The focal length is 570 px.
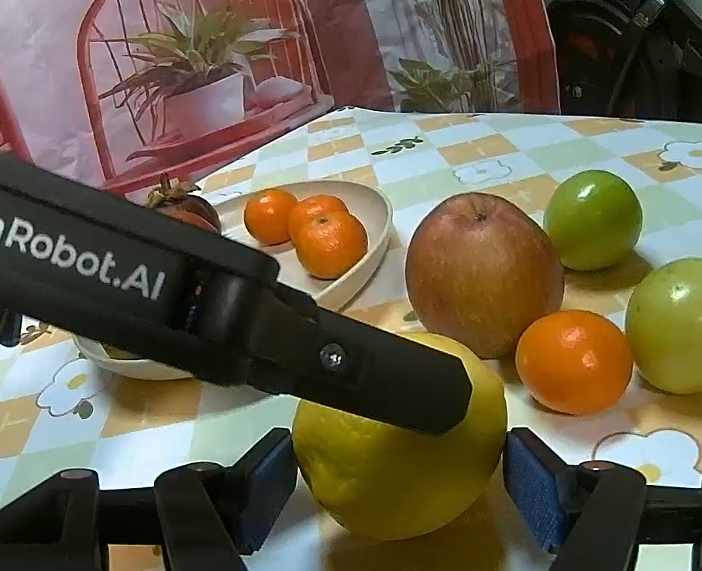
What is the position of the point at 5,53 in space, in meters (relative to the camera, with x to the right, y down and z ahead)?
(-0.568, -0.375, 0.766)

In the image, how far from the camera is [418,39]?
102.3 cm

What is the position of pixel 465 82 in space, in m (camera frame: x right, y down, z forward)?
(0.221, -0.401, 1.081)

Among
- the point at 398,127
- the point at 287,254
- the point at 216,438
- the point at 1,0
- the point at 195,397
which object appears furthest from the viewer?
the point at 1,0

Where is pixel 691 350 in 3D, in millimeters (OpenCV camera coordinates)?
(107, 20, 160)

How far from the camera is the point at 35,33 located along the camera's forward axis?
2.544 ft

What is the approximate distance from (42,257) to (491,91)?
1152mm

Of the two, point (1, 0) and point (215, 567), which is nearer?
point (215, 567)

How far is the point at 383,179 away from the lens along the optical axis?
1.426 feet

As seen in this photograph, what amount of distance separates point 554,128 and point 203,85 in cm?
66.8

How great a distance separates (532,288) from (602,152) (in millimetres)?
232

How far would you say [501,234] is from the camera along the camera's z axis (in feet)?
0.671

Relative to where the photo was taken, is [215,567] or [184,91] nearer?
[215,567]

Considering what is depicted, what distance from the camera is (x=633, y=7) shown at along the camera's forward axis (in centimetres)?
94.7

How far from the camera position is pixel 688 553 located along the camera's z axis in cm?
11.8

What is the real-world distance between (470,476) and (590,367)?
0.069m

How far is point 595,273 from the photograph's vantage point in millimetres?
255

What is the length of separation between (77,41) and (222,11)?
248 millimetres

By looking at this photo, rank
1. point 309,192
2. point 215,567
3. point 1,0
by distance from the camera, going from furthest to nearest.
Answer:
point 1,0, point 309,192, point 215,567

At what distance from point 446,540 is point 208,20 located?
928 millimetres

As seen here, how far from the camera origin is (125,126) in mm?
898

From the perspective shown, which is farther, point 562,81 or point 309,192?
point 562,81

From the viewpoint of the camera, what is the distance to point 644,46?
96.8 cm
